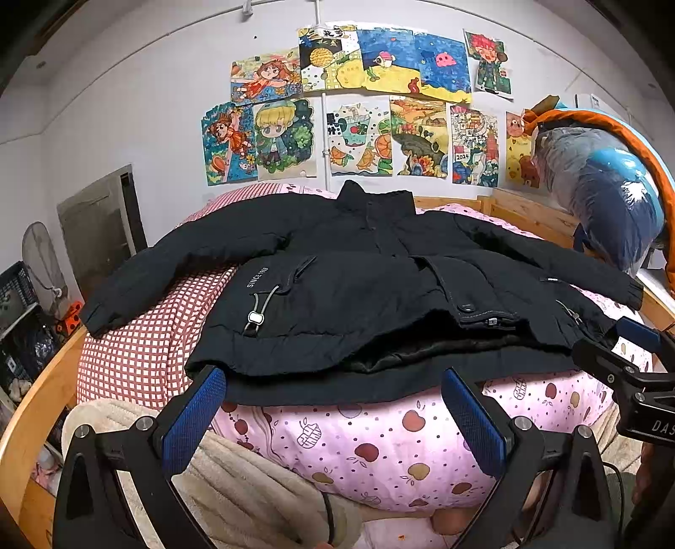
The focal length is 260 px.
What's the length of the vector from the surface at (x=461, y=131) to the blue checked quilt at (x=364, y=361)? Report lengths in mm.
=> I don't see the blue checked quilt anywhere in the frame.
Can you estimate how far the surface at (x=210, y=125) is from the surface at (x=503, y=477)? Report lengths in mm.
=> 1297 mm
Pick the nearer of the surface at (x=146, y=138) and the surface at (x=372, y=200).
=> the surface at (x=372, y=200)
Give the pixel coordinates of a pink quilt.
=> (x=380, y=444)
